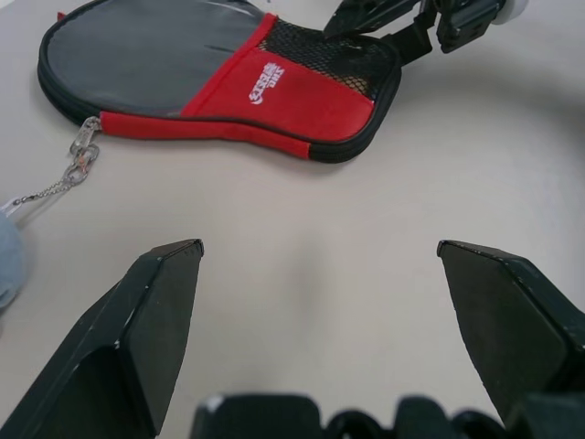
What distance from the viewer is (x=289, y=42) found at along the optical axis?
28.4cm

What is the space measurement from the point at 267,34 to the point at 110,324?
0.932 feet

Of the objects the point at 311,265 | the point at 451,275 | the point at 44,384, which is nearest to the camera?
the point at 44,384

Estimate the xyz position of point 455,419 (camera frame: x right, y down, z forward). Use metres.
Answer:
(0.026, 0.031, 0.057)

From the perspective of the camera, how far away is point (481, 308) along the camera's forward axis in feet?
0.270

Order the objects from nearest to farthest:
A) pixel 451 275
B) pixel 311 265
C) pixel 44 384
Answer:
1. pixel 44 384
2. pixel 451 275
3. pixel 311 265

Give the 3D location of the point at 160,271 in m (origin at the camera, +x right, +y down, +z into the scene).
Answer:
(-0.027, 0.010, 0.073)

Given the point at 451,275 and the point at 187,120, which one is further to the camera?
the point at 187,120

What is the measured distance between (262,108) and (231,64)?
5.3 centimetres

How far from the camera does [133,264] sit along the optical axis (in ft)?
0.251

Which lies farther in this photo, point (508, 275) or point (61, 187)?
point (61, 187)

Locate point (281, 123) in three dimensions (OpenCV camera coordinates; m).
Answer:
(-0.007, -0.065, 0.240)

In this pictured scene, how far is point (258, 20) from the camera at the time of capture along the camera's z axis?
0.300m

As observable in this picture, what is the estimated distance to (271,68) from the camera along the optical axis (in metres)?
0.269

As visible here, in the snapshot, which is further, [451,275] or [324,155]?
[324,155]

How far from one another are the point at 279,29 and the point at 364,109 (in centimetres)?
10.9

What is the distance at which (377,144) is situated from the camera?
25.6cm

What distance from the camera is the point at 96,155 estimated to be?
0.234 metres

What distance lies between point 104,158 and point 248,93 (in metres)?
0.106

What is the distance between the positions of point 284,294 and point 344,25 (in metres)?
0.191

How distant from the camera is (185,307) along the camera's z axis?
8.7 cm

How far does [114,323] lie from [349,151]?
0.198 m

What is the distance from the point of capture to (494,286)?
77 millimetres
